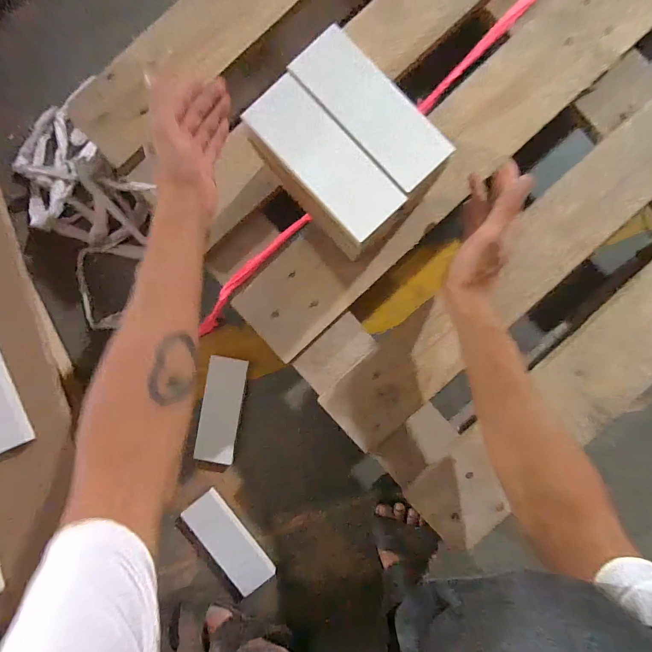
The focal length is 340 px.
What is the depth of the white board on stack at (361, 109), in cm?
34.0
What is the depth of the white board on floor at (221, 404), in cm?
58.4
